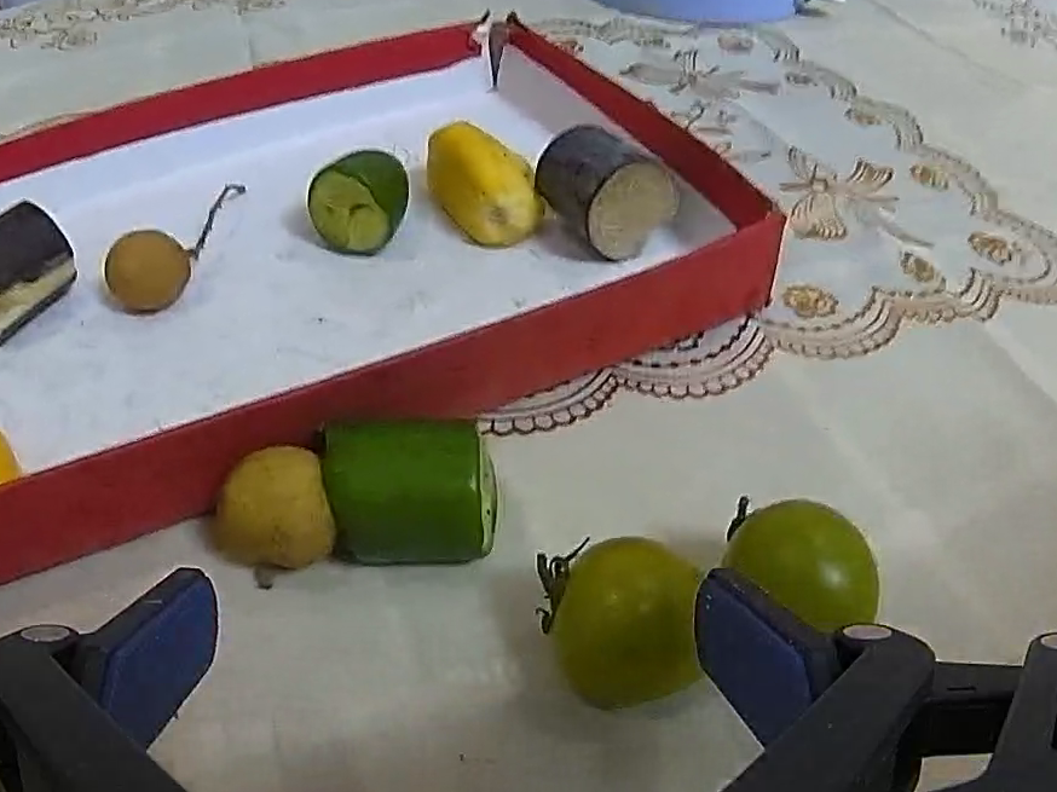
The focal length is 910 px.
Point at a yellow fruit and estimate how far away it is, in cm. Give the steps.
Pixel: (481, 180)
Edge pixels: (449, 216), (513, 152)
Span in pixels = sqrt((513 - 449)^2 + (216 - 152)^2) = 91 px
Real span ≈ 3.1 cm
Distance from the camera = focal length * real span / span in pixels = 910 * 3.1 / 91 = 31.0 cm
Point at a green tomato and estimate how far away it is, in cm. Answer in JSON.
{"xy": [798, 551], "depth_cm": 17.3}
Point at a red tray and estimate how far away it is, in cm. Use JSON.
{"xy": [341, 317], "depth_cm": 28.1}
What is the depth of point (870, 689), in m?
0.082
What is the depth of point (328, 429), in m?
0.207
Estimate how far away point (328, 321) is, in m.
0.279
